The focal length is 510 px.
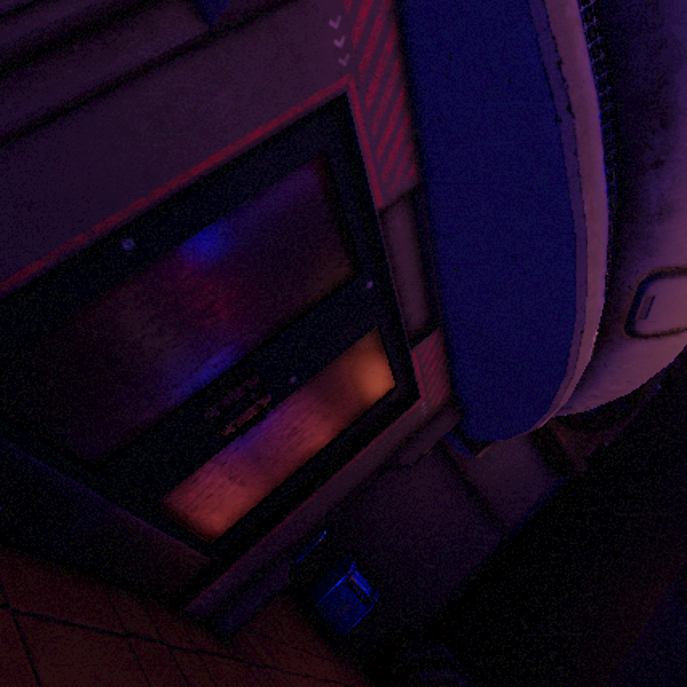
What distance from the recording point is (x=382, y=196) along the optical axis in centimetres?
297

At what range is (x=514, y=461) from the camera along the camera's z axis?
1140 centimetres

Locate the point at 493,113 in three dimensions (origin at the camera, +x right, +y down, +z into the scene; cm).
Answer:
(69, -104, 229)

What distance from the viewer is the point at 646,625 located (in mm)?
9306

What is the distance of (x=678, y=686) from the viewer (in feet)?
31.0

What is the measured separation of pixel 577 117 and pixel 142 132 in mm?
1693

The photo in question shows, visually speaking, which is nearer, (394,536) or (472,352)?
(472,352)

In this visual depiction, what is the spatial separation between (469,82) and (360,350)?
202 cm

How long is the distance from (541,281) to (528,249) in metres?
0.21

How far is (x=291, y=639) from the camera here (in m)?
6.55

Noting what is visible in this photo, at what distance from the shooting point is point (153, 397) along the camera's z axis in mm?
2916

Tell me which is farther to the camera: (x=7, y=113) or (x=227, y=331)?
(x=227, y=331)

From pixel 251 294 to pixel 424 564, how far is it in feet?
31.2

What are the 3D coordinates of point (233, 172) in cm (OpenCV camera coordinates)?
(-48, -78, 245)

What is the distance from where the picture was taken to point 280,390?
3474 mm

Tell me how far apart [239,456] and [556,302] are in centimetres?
233

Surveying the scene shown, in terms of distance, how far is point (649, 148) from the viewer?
2302 mm

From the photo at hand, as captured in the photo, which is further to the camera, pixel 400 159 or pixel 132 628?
pixel 132 628

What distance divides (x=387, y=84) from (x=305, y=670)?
6.21m

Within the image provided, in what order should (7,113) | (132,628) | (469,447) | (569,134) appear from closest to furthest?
1. (7,113)
2. (569,134)
3. (132,628)
4. (469,447)

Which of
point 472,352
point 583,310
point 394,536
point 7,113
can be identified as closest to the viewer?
point 7,113

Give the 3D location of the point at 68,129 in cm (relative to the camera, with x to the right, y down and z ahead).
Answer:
(-92, -73, 192)

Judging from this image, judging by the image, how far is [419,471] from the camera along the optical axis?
424 inches
